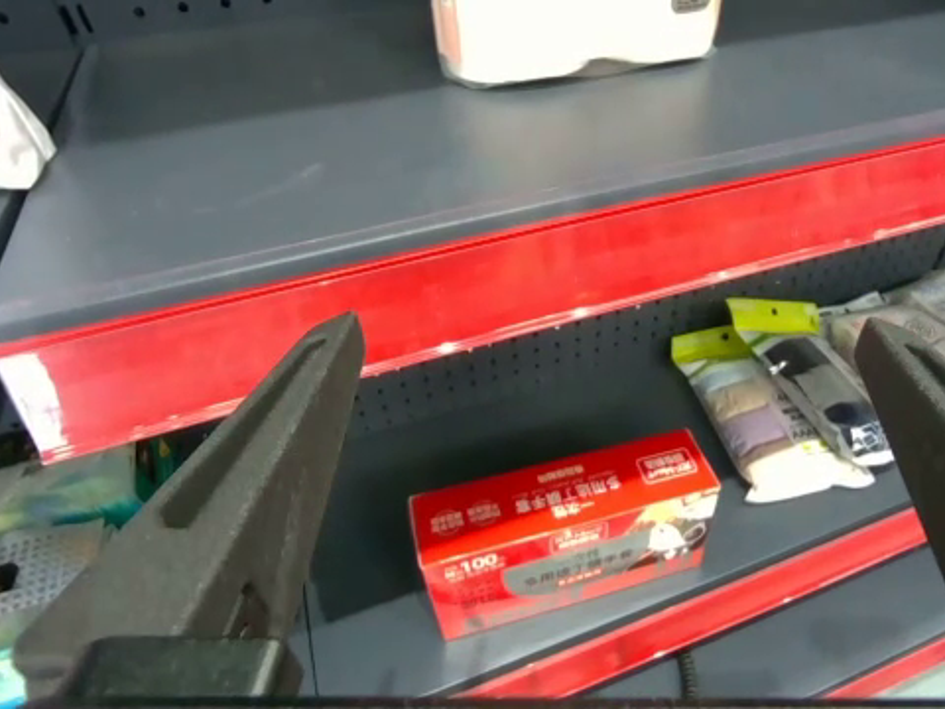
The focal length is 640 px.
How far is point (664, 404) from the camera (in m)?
0.759
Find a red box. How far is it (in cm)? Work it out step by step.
Position in the image: (538, 538)
Opposite edges: (421, 570), (718, 484)
Span in the image = √((718 − 421)² + (570 − 484)²) = 309 px
Real span ≈ 24.2 cm
Distance = focal length × real span / span in the image = 640 × 24.2 / 309 = 50.1 cm
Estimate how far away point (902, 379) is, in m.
0.110
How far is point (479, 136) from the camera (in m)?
0.297
